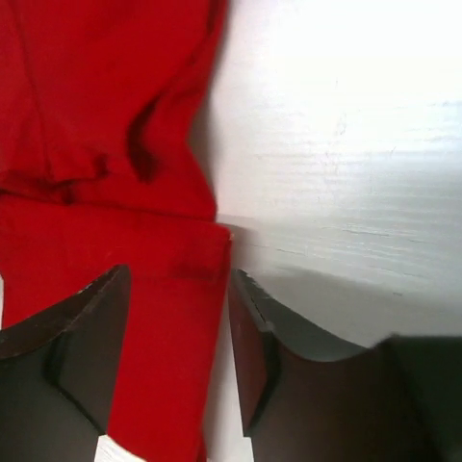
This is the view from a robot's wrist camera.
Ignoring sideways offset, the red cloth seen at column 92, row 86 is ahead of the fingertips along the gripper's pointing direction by 4.5 inches.
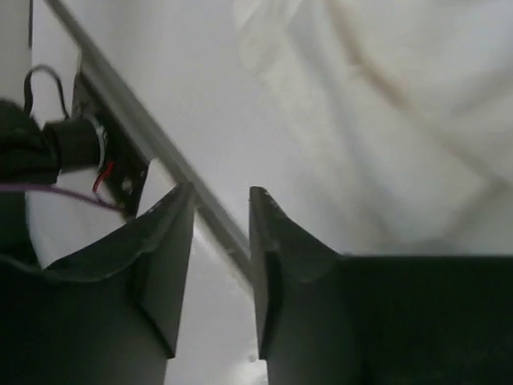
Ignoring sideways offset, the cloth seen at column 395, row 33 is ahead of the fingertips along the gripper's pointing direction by 3.1 inches.
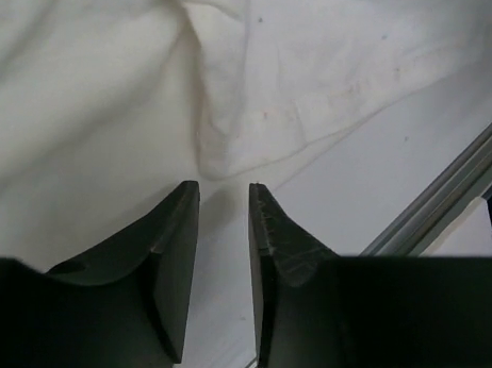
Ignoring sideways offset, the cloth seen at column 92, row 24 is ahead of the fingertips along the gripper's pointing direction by 1.6 inches.
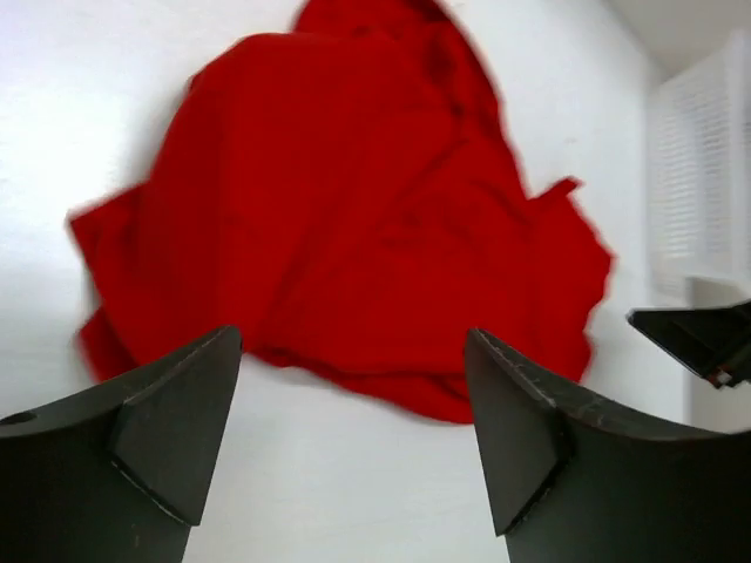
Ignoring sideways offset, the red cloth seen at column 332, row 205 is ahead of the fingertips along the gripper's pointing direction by 5.2 inches.
